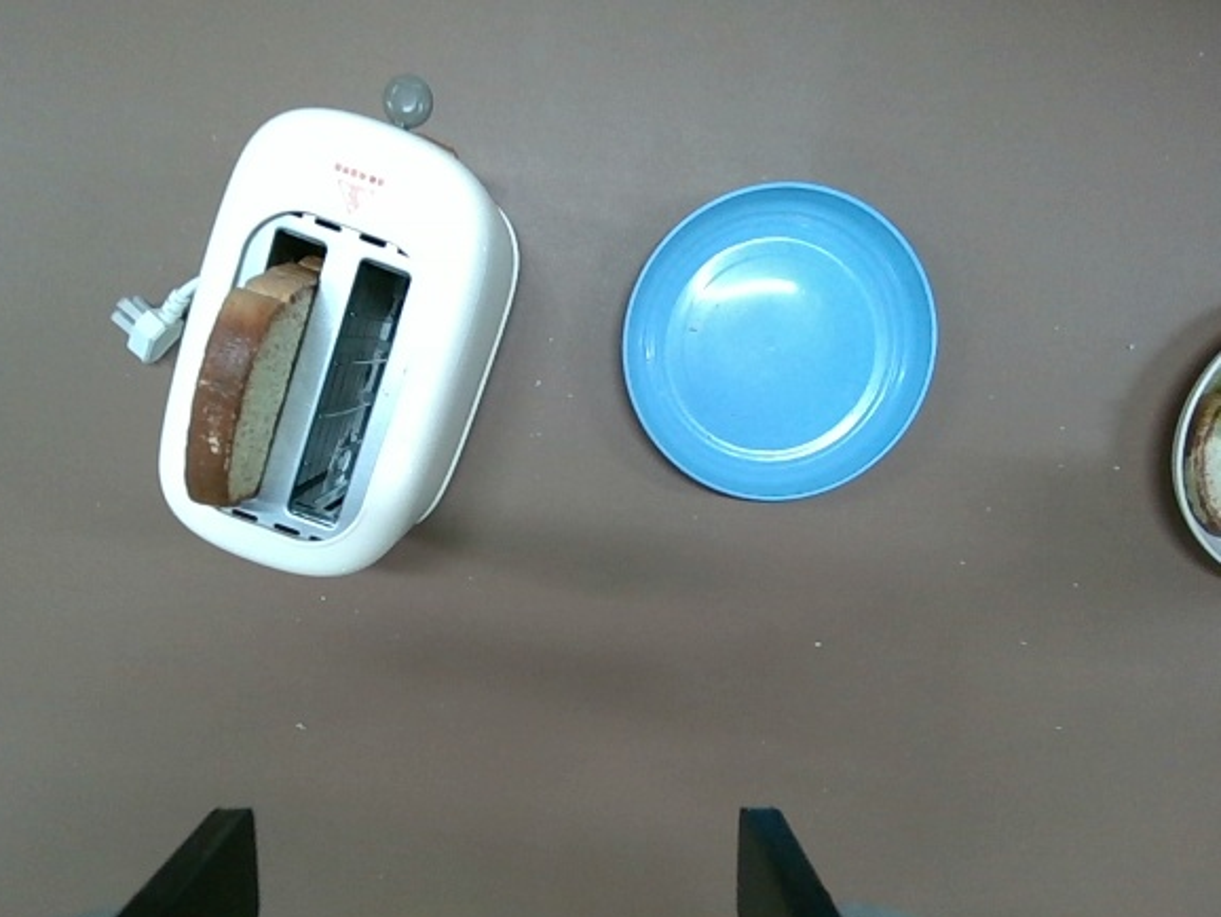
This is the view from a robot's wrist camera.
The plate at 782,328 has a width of 19.8 cm.
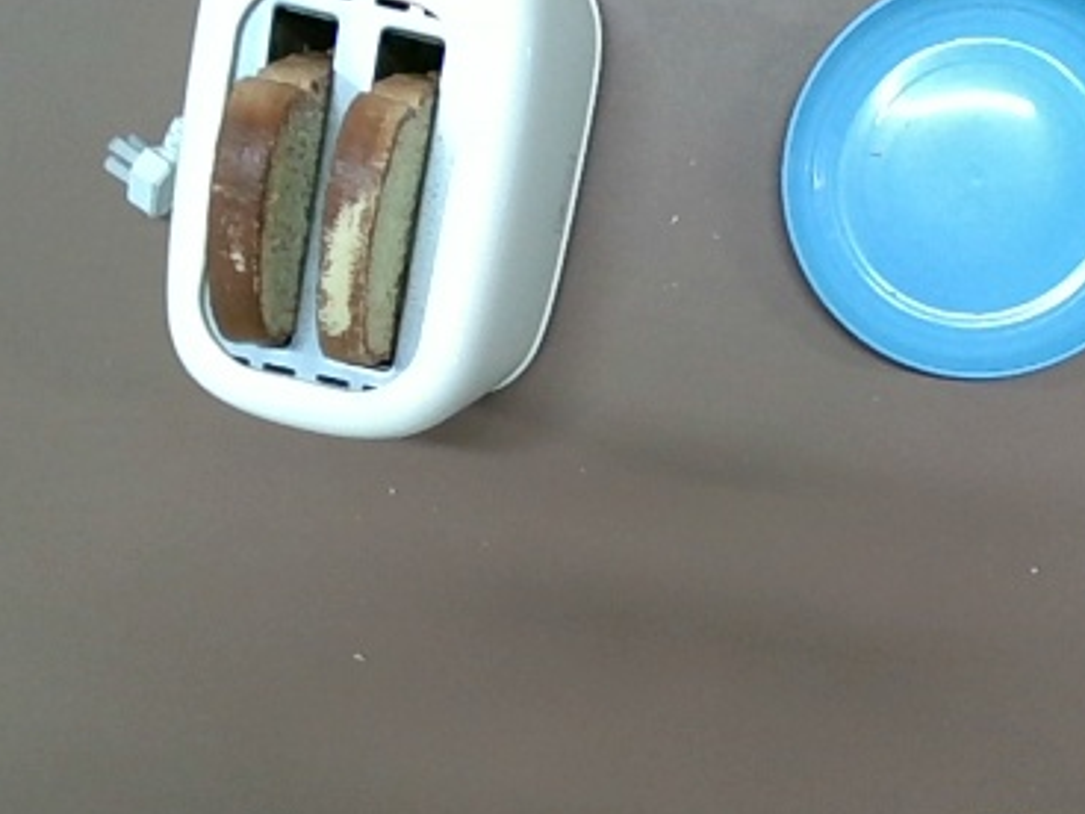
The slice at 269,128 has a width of 3.1 cm.
